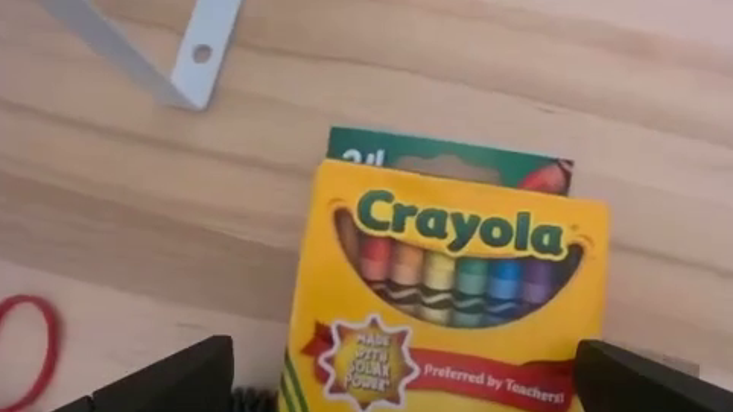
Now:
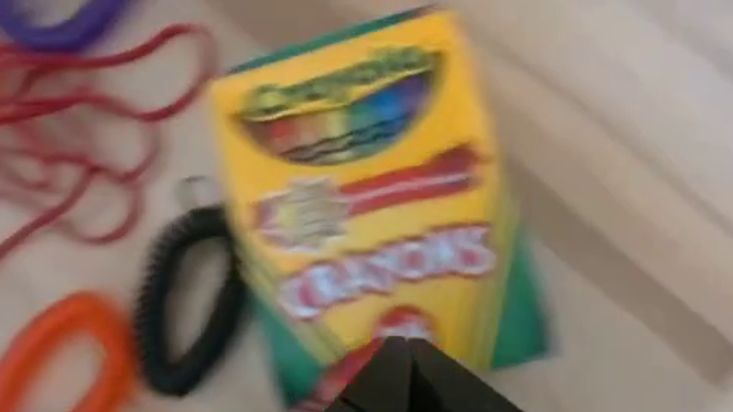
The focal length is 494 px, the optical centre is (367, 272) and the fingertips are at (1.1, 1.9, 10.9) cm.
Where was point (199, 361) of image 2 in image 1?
out of view
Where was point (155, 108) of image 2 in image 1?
[16, 400]
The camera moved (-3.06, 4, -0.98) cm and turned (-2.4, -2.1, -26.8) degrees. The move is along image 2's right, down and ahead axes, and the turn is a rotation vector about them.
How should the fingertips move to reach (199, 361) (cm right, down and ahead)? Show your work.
Same point in image 1: out of view, so can't triangulate
Depth by eye ≈ 15.4 cm
Right of the camera = (x - centre x) × depth / focal length = (199 - 367) × 15.4 / 494 = -5.2 cm
Down from the camera = (y - centre y) × depth / focal length = (361 - 272) × 15.4 / 494 = 2.8 cm
From the fingertips = (right, down, depth) - fingertips = (-5.2, 2.8, 15.4) - (1.1, 1.9, 10.9) = (-6.3, 0.9, 4.5) cm
Between the fingers? no
